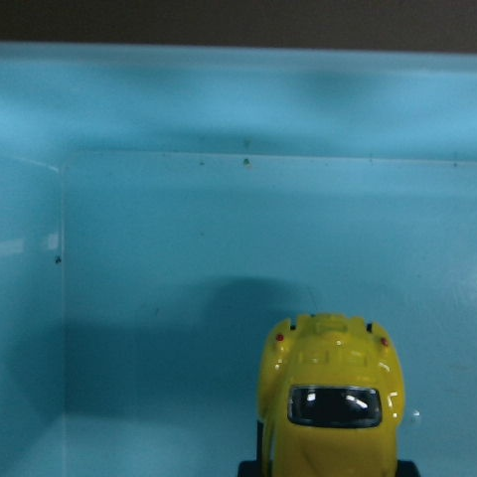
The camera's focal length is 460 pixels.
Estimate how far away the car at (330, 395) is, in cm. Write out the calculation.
Real size ≈ 4.2 cm
Endpoints: (257, 395), (403, 395)
Size in pixels = 403 - 257 = 146 px
Depth = focal length × real size / size in pixels = 460 × 4.2 / 146 = 13.2 cm
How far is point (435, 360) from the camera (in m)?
0.20
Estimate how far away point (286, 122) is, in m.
0.14
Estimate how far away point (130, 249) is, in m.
0.20
